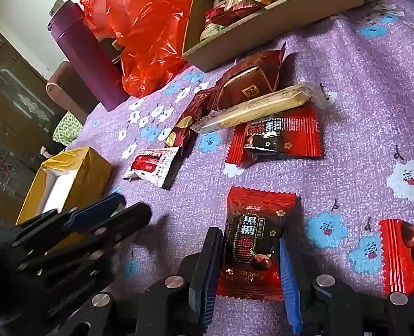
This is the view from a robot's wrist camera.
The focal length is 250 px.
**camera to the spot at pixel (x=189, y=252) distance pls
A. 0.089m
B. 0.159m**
B.

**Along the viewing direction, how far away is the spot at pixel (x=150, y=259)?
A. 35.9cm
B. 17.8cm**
B.

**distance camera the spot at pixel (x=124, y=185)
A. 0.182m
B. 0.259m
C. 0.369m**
B.

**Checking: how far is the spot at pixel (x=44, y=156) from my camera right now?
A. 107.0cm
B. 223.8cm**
B.

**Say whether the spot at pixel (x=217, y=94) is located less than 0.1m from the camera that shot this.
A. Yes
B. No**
B.

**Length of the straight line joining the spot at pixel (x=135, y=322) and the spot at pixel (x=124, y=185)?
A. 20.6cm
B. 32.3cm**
A.

